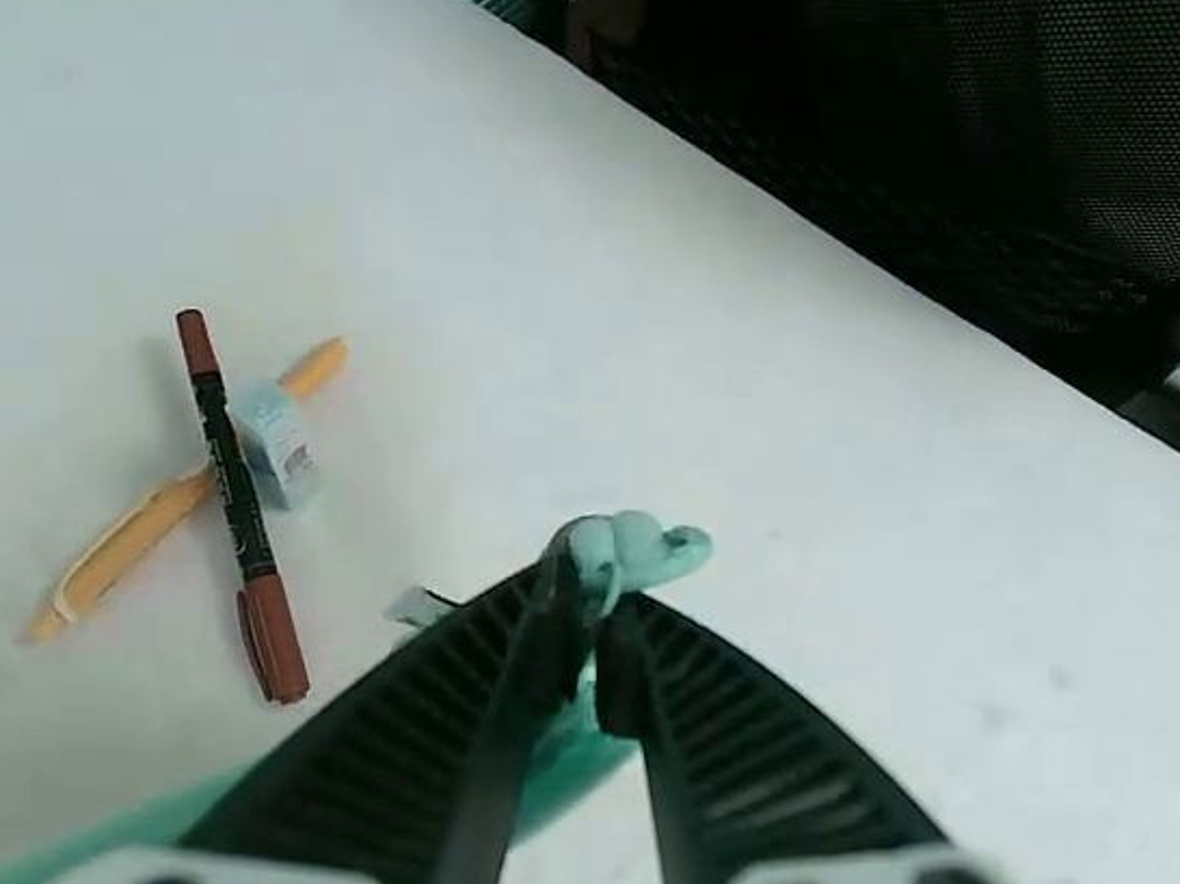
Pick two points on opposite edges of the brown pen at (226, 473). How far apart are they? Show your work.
True span ≈ 12.8 cm
Edges: (183, 312), (287, 701)
Span in pixels = sqrt((287 - 183)^2 + (701 - 312)^2) = 403 px
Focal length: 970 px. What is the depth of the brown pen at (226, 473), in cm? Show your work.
Distance from the camera = focal length * true span / span in pixels = 970 * 12.8 / 403 = 30.8 cm
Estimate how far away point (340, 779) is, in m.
0.091
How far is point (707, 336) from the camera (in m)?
0.376
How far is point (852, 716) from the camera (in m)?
0.330
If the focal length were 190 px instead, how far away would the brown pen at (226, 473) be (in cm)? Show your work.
Distance from the camera = focal length * true span / span in pixels = 190 * 12.8 / 403 = 6.0 cm
